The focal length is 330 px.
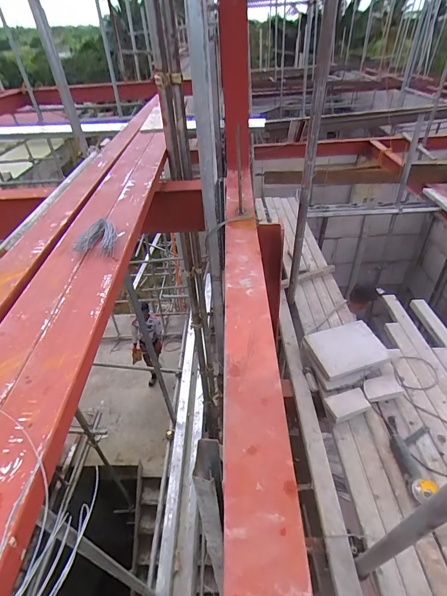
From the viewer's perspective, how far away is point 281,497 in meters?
0.461

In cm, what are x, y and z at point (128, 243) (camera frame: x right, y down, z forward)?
(-26.0, -15.0, 90.5)

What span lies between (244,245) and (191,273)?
122.0cm

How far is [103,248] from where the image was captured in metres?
0.865

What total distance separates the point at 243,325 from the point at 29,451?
0.449 m

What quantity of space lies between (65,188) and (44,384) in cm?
97.5

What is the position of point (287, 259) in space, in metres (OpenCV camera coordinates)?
(0.501, -0.303, 2.576)

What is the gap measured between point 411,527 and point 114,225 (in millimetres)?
1060

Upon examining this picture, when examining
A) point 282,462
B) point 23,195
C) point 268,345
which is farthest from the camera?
point 23,195

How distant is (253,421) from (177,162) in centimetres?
147.3

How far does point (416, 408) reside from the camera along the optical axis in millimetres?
1536

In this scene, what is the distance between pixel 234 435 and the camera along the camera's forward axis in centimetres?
53.2

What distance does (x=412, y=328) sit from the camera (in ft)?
6.803

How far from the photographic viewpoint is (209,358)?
2.800 metres

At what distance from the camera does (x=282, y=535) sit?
1.403 ft

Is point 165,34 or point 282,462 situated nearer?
point 282,462

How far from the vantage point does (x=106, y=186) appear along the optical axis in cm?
132.1

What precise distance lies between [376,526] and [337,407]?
0.481m

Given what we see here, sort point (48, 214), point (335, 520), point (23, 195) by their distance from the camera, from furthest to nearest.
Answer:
point (23, 195)
point (335, 520)
point (48, 214)

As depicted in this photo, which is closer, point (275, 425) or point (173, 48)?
point (275, 425)

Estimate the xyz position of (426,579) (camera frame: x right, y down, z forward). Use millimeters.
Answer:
(657, 913, 1067)

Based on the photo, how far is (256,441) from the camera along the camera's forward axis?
1.720 feet

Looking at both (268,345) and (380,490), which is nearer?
(268,345)
